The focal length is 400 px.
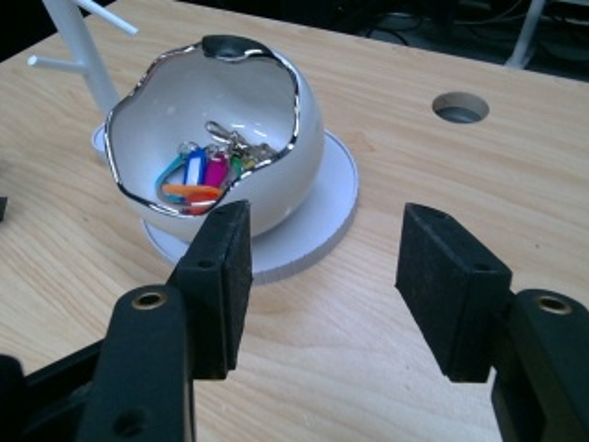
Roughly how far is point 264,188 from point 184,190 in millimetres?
80

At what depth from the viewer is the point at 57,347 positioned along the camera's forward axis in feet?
0.829

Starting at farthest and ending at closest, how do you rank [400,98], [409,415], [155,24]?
[155,24] → [400,98] → [409,415]

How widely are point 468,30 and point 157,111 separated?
1814 millimetres

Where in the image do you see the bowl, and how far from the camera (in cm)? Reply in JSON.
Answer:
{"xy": [273, 102], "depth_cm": 28.2}

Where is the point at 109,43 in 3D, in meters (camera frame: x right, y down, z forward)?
(-0.243, -0.234, 0.522)

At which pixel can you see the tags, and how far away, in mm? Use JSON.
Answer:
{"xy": [197, 174], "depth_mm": 283}

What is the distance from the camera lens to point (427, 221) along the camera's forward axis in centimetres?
9.4

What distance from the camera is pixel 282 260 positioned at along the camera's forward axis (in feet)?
0.855

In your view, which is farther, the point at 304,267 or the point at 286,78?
the point at 304,267

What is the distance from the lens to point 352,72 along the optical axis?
0.419 meters

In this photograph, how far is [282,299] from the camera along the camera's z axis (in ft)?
0.848

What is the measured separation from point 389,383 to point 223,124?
0.701 ft

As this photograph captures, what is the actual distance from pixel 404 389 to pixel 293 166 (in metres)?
0.135

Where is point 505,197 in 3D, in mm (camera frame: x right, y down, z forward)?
(155, -17, 294)

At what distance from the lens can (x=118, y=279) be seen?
0.281 metres

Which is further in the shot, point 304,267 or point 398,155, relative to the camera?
point 398,155

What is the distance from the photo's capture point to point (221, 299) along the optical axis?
0.250 feet

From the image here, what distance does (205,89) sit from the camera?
0.955 feet
